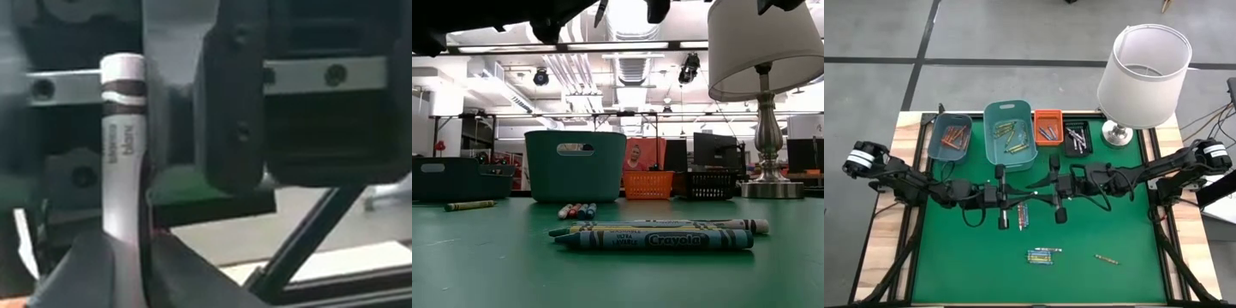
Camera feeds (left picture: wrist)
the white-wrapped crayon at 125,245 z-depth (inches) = 3.9
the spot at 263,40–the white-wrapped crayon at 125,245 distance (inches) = 3.1
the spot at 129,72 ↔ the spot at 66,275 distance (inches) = 1.5
